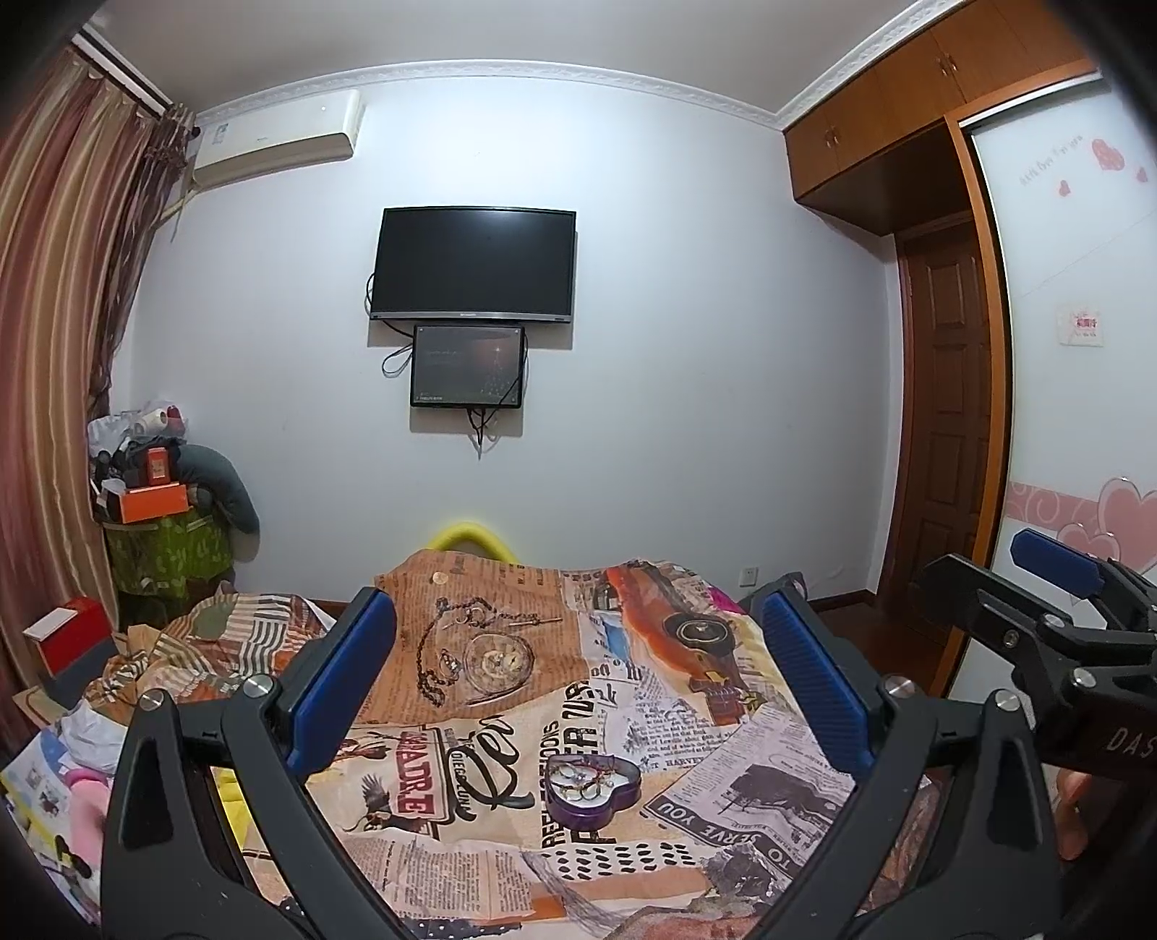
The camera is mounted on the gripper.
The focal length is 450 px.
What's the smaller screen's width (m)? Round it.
0.4
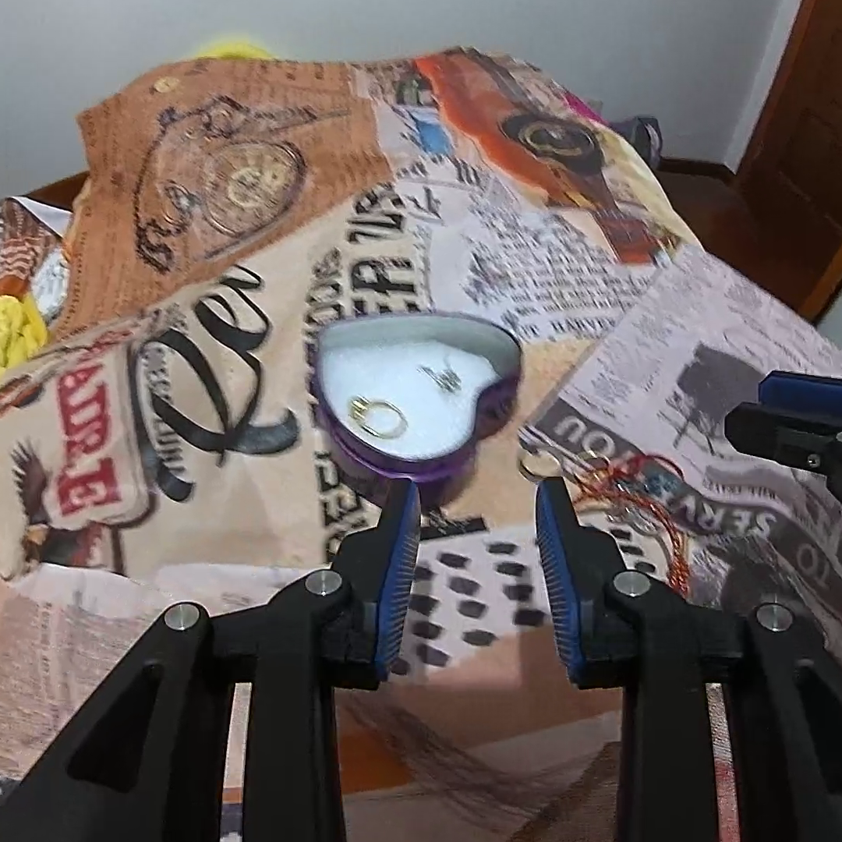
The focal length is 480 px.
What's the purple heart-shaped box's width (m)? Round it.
0.1
